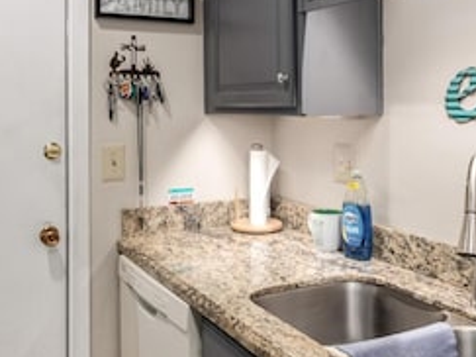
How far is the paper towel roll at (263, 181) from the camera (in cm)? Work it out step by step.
Edge pixels: (260, 144), (260, 230)
Actual size ≈ 31.1 cm
Size in the image = 230 − 144 = 86 px
Focal length ≈ 600 px
Depth = focal length × actual size ÷ size in the image = 600 × 31.1 ÷ 86 = 217.0 cm
